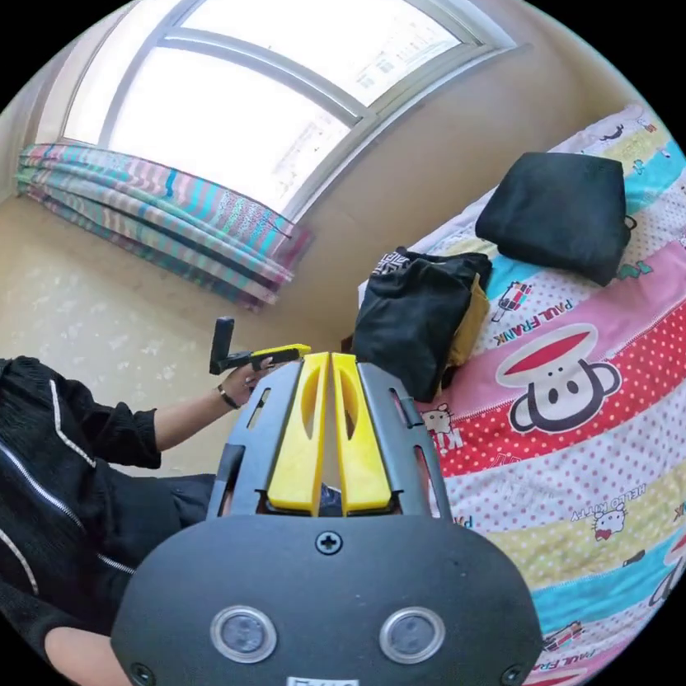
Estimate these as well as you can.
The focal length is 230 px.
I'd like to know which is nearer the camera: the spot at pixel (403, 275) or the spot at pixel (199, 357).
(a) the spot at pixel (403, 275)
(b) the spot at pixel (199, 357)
(a) the spot at pixel (403, 275)
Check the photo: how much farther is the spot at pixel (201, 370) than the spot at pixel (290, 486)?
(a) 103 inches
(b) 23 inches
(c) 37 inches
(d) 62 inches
(c) 37 inches
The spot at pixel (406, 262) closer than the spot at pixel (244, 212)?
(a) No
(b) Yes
(b) Yes
